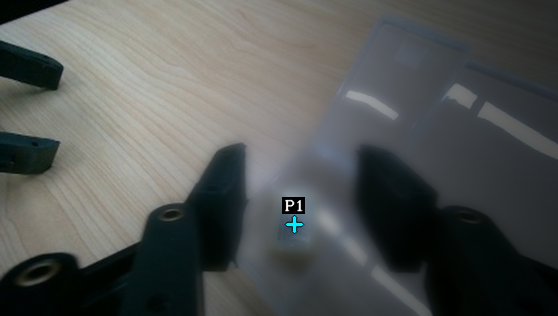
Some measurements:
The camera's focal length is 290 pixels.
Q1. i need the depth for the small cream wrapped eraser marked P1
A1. roughly 0.141 m

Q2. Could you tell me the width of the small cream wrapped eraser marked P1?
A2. roughly 0.023 m

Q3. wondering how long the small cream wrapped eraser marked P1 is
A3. roughly 0.036 m

